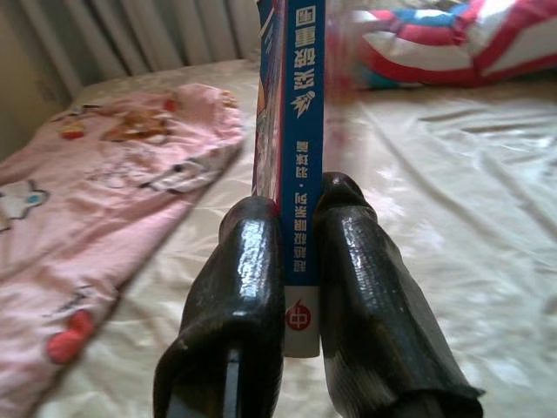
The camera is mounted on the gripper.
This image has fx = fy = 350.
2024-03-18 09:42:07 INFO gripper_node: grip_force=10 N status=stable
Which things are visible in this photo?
A book, gripper fingers, a bed, bedding and a curtain.
How much further from the camera does the spot at <489, 269> appear to be than the book near <300, 114>? [cm]
40.1 cm
What's the distance between the spot at <291, 237> and the book near <300, 114>? [cm]
2.9 cm
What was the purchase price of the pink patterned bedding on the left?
The purchase price of the pink bedding cannot be determined from the photo.
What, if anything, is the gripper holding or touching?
The gripper is holding a book with a blue spine between its two dark fingers.
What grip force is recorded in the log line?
The log line records a grip force of 10 N.
